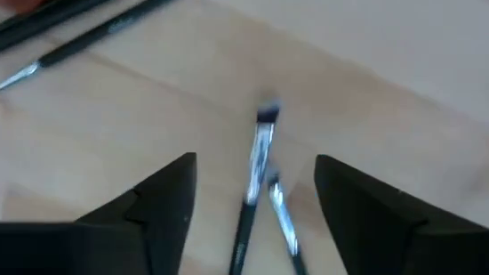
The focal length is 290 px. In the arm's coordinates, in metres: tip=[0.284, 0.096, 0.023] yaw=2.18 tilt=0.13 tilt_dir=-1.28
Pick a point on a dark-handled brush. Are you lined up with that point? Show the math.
Dark-handled brush: pixel (268, 111)
Going straight down, the gripper lands at: (260, 130)
Offset right in the picture ≈ 0.004 m
Offset up in the picture ≈ 0.009 m
Picture right, in the arm's axes = (cos(yaw), sin(yaw)) = (cos(2.18), sin(2.18)) = (-0.572, 0.820)
Picture up, in the arm's axes = (-sin(yaw), cos(yaw)) = (-0.820, -0.572)
Move = offset right × picture right + offset up × picture up = 0.004 × (-0.572, 0.820) + 0.009 × (-0.820, -0.572) = (-0.010, -0.002) m
Target = tip + move = (0.284, 0.096) + (-0.010, -0.002) = (0.274, 0.094) m
Length of the move = √((-0.010)² + (-0.002)²) = 0.010 m
Lined up (within 0.02 m)? 0.010 < 0.02, so yes
